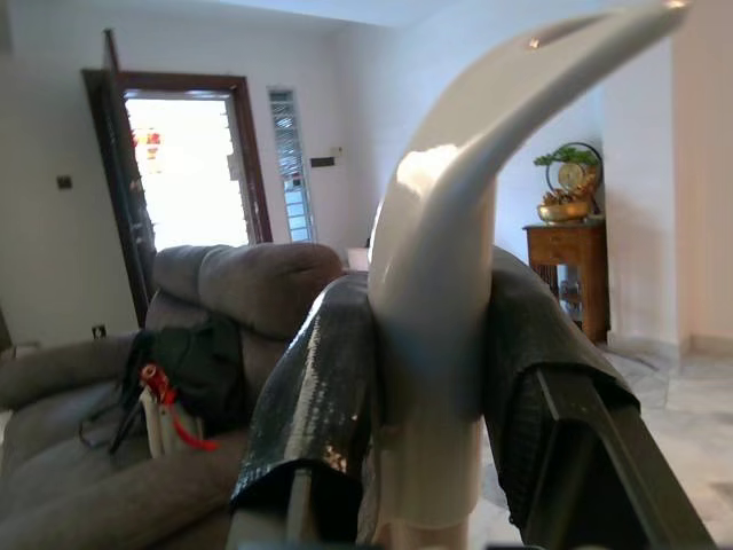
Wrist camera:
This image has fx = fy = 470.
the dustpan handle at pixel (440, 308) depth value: 72 mm
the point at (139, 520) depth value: 777 mm
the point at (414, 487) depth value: 83 mm
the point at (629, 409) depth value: 63 mm
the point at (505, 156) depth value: 63 mm
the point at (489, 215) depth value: 68 mm
